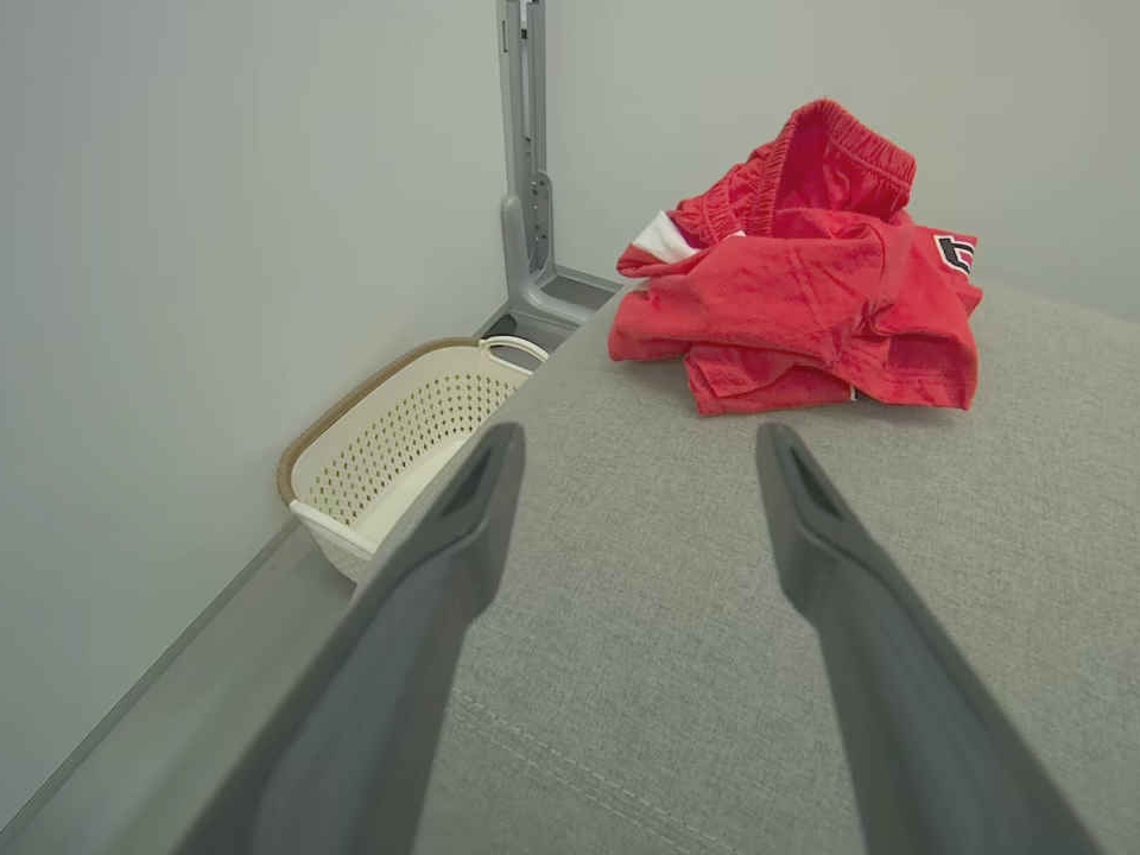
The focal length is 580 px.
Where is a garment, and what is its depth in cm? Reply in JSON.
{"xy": [812, 284], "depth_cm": 28.5}
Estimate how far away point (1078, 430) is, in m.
0.329
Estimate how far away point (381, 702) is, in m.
0.063
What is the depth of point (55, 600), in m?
0.382
